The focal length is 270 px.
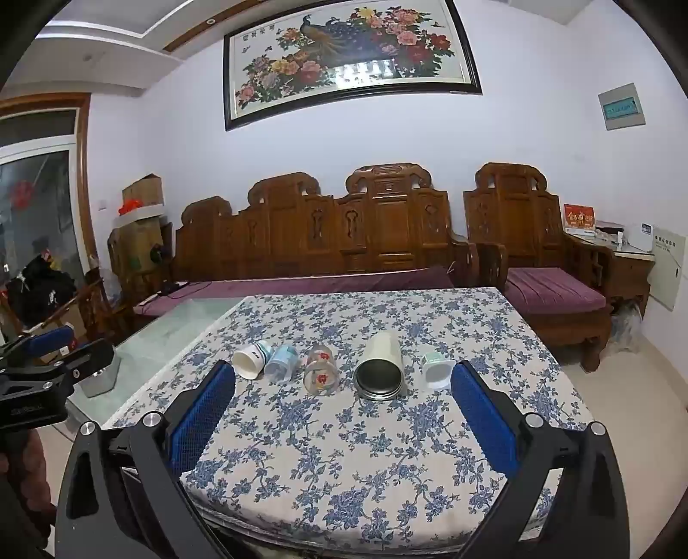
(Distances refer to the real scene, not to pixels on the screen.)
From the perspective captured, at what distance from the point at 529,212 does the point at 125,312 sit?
2.905 m

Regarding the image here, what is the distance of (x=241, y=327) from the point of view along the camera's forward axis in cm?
80.5

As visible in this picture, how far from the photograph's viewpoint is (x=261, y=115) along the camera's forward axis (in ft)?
4.976

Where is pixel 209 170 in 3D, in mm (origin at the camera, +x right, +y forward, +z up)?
(-1046, 1745, 943)

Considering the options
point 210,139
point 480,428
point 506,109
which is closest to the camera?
point 480,428

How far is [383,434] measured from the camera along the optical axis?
37.3 centimetres

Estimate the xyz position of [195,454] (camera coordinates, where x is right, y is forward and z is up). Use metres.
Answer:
(-0.050, 0.067, -0.056)

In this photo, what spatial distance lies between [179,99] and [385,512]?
283.8 cm

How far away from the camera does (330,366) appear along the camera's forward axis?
1.595ft

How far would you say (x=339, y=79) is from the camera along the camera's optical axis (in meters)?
1.341

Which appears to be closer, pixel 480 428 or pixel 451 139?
pixel 480 428

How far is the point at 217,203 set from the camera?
1.791 metres

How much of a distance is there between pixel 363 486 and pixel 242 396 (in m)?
0.312

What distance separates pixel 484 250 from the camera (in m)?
1.029

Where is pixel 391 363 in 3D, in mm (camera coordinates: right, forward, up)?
(86, 443, -128)

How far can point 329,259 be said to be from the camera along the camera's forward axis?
1.639 m

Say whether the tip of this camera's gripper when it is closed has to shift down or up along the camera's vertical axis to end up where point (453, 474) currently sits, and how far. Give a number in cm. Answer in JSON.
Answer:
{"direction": "down", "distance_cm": 21.8}

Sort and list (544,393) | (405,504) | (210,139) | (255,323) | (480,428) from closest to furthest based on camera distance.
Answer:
(480,428)
(405,504)
(544,393)
(255,323)
(210,139)

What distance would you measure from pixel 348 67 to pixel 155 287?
2126 millimetres

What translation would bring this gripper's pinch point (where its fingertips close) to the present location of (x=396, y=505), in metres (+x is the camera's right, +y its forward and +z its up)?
(0.068, 0.120, -0.238)

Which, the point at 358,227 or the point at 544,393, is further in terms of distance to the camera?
the point at 358,227

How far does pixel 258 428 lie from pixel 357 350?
296 mm

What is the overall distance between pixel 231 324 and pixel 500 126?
1.837 m

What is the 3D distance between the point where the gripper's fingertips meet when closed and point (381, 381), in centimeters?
35.0

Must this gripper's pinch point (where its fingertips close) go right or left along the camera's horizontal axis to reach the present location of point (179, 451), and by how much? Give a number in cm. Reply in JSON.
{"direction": "left", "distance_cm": 5.1}

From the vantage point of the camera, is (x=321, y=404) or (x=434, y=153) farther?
(x=434, y=153)

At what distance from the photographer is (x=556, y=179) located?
1.198m
